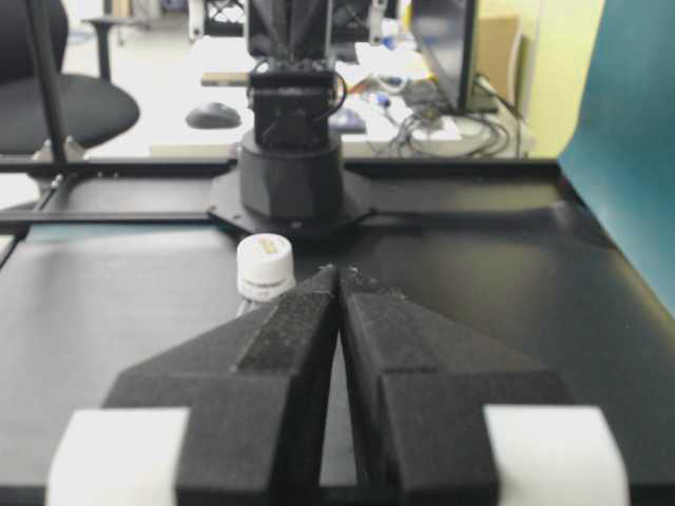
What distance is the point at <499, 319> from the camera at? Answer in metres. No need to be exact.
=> 0.66
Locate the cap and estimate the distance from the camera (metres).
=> <265, 267>, 0.37 metres
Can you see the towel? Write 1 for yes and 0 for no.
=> 0
